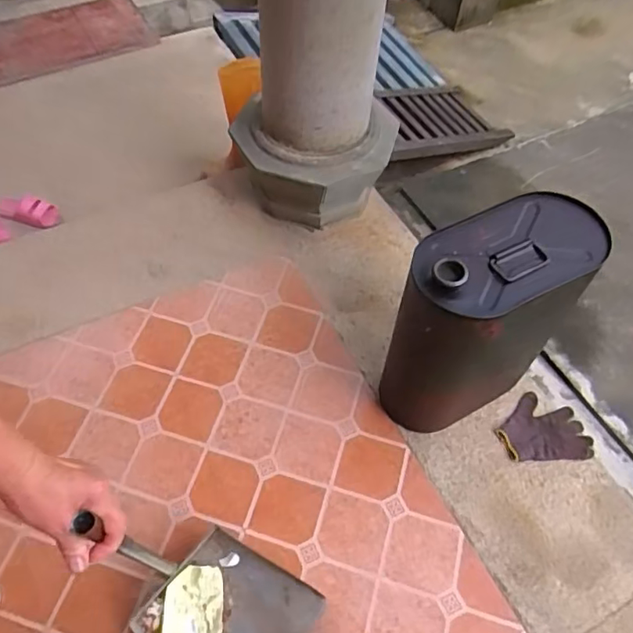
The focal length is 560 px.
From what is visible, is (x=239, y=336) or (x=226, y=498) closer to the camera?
(x=226, y=498)

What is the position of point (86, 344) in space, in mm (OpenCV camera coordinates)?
(-565, 69, 1362)

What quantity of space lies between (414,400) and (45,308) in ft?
3.097

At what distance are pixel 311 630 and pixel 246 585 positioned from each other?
145 millimetres

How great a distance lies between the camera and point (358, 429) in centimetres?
128.3

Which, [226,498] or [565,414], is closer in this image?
[226,498]

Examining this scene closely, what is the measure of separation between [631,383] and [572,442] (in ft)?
2.401

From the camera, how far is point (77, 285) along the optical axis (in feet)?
4.792

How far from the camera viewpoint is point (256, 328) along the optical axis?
1.395 meters

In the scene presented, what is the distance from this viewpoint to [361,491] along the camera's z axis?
1210 millimetres

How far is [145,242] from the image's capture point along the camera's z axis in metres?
1.618

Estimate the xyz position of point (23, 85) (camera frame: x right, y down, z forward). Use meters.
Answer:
(-1.105, -0.869, 2.081)

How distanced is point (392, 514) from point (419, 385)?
0.280 meters

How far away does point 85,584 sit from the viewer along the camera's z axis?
105.7 centimetres

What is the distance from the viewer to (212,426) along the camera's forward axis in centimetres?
125.4

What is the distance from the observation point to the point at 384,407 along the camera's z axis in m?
1.305

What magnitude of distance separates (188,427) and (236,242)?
0.617 metres

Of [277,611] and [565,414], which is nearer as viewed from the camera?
[277,611]

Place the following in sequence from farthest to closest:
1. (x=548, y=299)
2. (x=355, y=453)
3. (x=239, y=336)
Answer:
(x=239, y=336)
(x=355, y=453)
(x=548, y=299)

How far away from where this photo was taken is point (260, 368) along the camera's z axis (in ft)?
4.405

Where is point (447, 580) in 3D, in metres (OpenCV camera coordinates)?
(0.256, 0.519, 1.115)

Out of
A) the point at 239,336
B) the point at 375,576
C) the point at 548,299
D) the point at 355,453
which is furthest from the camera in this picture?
the point at 239,336

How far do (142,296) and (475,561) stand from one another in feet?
3.230
